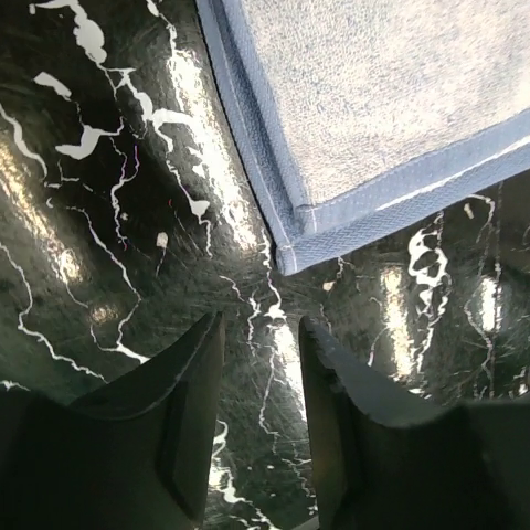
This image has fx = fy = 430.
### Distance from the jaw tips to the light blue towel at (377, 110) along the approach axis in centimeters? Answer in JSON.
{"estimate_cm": 8.8}

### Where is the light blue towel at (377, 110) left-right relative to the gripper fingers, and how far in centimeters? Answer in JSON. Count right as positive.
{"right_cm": 4.8}

